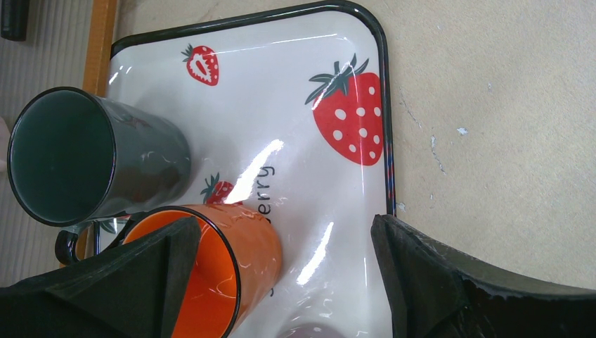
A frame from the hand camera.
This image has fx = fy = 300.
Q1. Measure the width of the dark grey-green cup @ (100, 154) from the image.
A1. 3.2 inches

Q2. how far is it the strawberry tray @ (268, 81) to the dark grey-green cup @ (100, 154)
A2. 6.3 inches

